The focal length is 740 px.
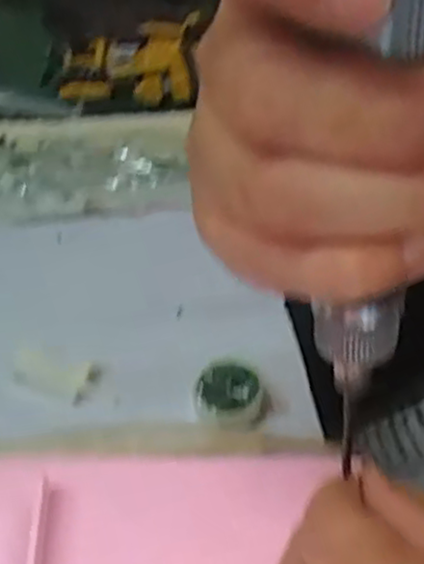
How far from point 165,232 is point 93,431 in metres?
0.168

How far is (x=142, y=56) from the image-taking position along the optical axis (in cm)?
53.5

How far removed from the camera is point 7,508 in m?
0.243

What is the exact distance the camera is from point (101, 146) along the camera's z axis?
47.6cm

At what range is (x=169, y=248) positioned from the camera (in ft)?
1.422

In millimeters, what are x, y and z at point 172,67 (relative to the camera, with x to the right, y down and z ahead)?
(-27, -146, 521)

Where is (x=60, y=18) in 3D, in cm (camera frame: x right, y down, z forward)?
(-13.2, -22.7, 65.9)

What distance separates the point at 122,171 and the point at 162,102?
3.96 inches

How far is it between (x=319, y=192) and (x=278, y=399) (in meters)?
0.216

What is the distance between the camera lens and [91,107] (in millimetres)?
509

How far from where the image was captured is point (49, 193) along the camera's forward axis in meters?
0.463

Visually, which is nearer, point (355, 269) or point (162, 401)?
point (355, 269)

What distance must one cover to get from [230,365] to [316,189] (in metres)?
0.211

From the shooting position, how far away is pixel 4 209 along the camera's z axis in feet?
1.493

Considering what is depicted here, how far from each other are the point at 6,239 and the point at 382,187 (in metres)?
0.320

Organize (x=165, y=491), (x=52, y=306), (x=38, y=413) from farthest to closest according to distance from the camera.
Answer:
(x=52, y=306)
(x=38, y=413)
(x=165, y=491)

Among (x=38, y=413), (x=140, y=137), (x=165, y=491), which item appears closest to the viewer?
(x=165, y=491)

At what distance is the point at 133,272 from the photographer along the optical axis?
42.2 centimetres

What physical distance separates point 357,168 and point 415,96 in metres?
0.017

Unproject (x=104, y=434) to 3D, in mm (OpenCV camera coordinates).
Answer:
(-45, 64, 302)

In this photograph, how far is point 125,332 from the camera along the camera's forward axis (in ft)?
1.288

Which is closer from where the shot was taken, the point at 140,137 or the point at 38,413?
the point at 38,413

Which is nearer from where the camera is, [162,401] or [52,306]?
[162,401]
